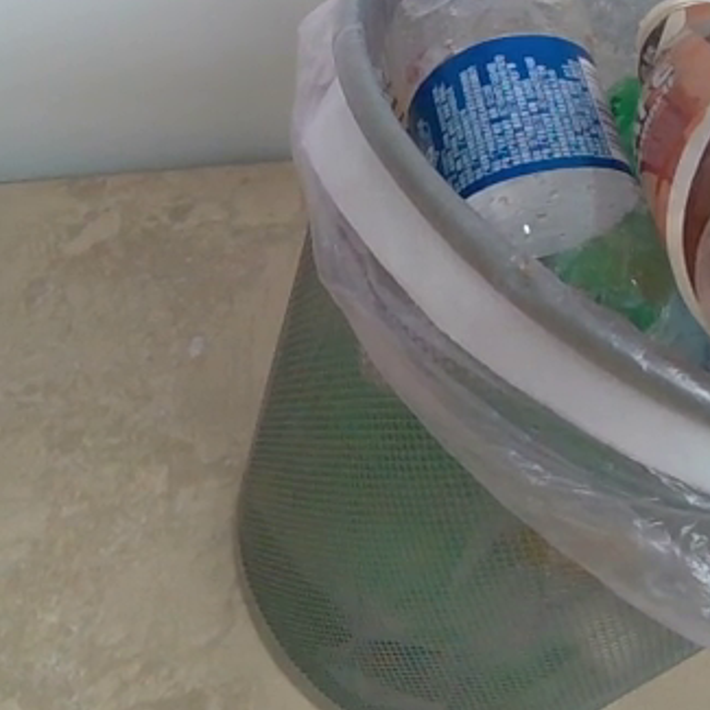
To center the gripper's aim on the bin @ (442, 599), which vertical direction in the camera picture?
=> down
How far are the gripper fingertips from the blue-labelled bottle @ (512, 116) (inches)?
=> approximately 5.7in
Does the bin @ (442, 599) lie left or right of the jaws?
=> right
